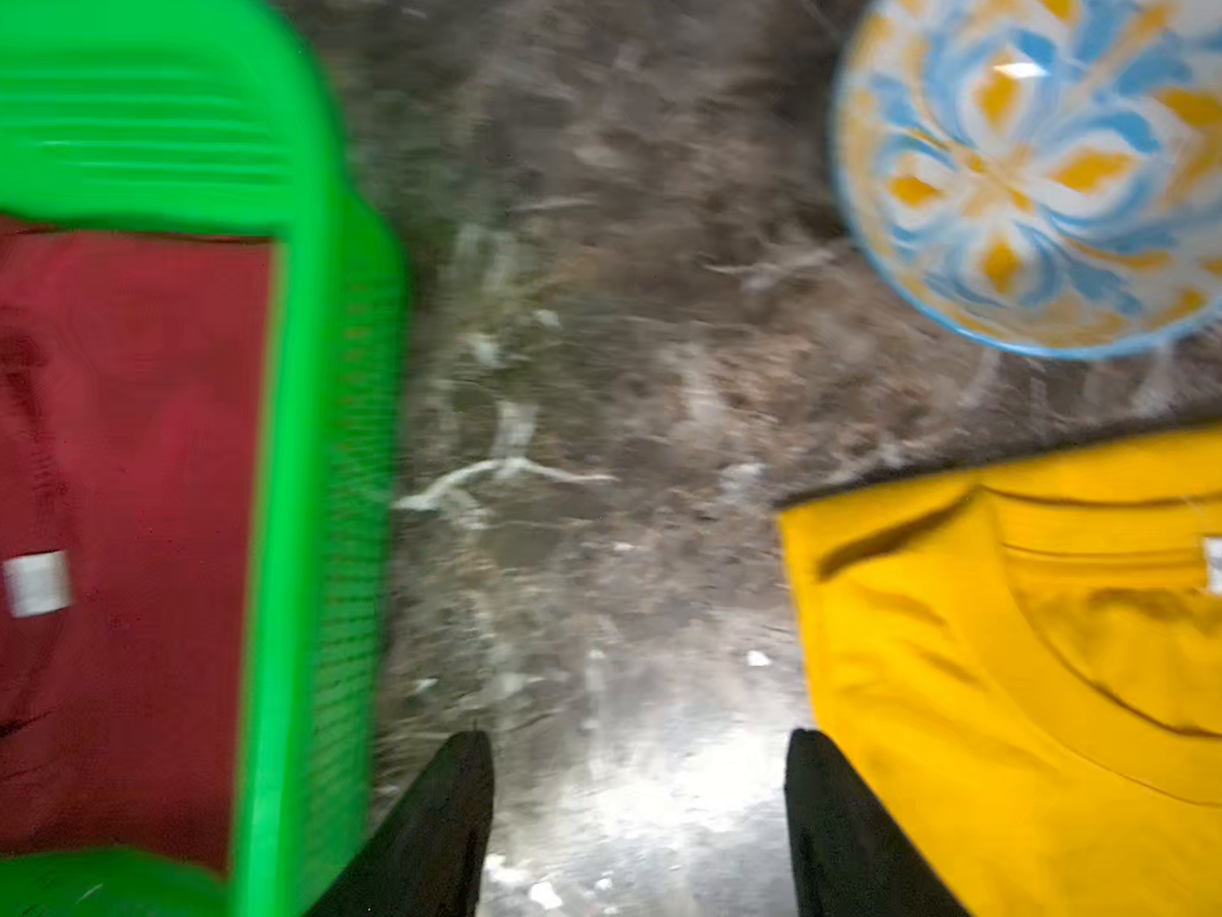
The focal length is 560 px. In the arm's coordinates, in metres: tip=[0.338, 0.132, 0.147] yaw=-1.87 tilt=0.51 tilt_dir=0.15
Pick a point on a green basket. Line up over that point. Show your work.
Green basket: pixel (73, 92)
Spot straight below the gripper: (711, 563)
Gap right in the image ≈ -0.216 m
Gap up in the image ≈ 0.160 m
Image right, in the arm's axes = (cos(yaw), sin(yaw)) = (cos(-1.87), sin(-1.87)) = (-0.295, -0.956)
Image up, in the arm's axes = (-sin(yaw), cos(yaw)) = (0.956, -0.295)
Move = gap right × image right + gap up × image up = -0.216 × (-0.295, -0.956) + 0.160 × (0.956, -0.295) = (0.217, 0.159) m
Target = tip + move = (0.338, 0.132) + (0.217, 0.159) = (0.555, 0.291) m
Length of the move = √(0.217² + 0.159²) = 0.269 m
Lined up to begin with (within 0.02 m)? 0.269 ≥ 0.02, so no
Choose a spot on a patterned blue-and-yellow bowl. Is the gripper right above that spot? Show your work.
Patterned blue-and-yellow bowl: pixel (1091, 116)
Spot straight below the gripper: (711, 563)
Gap right in the image ≈ 0.127 m
Gap up in the image ≈ 0.151 m
Image right, in the arm's axes = (cos(yaw), sin(yaw)) = (cos(-1.87), sin(-1.87)) = (-0.295, -0.956)
Image up, in the arm's axes = (-sin(yaw), cos(yaw)) = (0.956, -0.295)
Move = gap right × image right + gap up × image up = 0.127 × (-0.295, -0.956) + 0.151 × (0.956, -0.295) = (0.107, -0.166) m
Target = tip + move = (0.338, 0.132) + (0.107, -0.166) = (0.445, -0.034) m
Length of the move = √(0.107² + (-0.166)²) = 0.197 m
Lined up (within 0.02 m)? 0.197 ≥ 0.02, so no
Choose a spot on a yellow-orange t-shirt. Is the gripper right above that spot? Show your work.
Yellow-orange t-shirt: pixel (1135, 729)
Spot straight below the gripper: (711, 563)
Gap right in the image ≈ 0.145 m
Gap up in the image ≈ -0.043 m
Image right, in the arm's axes = (cos(yaw), sin(yaw)) = (cos(-1.87), sin(-1.87)) = (-0.295, -0.956)
Image up, in the arm's axes = (-sin(yaw), cos(yaw)) = (0.956, -0.295)
Move = gap right × image right + gap up × image up = 0.145 × (-0.295, -0.956) + (-0.043) × (0.956, -0.295) = (-0.084, -0.126) m
Target = tip + move = (0.338, 0.132) + (-0.084, -0.126) = (0.254, 0.006) m
Length of the move = √((-0.084)² + (-0.126)²) = 0.151 m
Lined up (within 0.02 m)? 0.151 ≥ 0.02, so no
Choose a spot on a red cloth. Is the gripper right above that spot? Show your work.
Red cloth: pixel (95, 374)
Spot straight below the gripper: (711, 563)
Gap right in the image ≈ -0.279 m
Gap up in the image ≈ 0.073 m
Image right, in the arm's axes = (cos(yaw), sin(yaw)) = (cos(-1.87), sin(-1.87)) = (-0.295, -0.956)
Image up, in the arm's axes = (-sin(yaw), cos(yaw)) = (0.956, -0.295)
Move = gap right × image right + gap up × image up = -0.279 × (-0.295, -0.956) + 0.073 × (0.956, -0.295) = (0.152, 0.245) m
Target = tip + move = (0.338, 0.132) + (0.152, 0.245) = (0.490, 0.377) m
Length of the move = √(0.152² + 0.245²) = 0.288 m
Lined up (within 0.02 m)? 0.288 ≥ 0.02, so no
